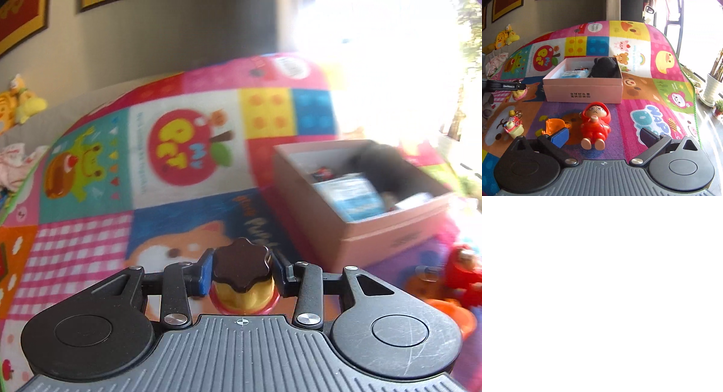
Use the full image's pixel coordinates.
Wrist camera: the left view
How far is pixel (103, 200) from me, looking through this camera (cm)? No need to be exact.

roughly 32 centimeters

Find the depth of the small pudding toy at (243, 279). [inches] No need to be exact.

roughly 4 inches

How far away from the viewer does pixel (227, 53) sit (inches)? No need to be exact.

roughly 40 inches

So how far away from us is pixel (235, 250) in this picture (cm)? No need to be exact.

roughly 13 centimeters

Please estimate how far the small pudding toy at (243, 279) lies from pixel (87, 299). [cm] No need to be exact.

roughly 7 centimeters

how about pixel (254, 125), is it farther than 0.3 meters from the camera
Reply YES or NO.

YES

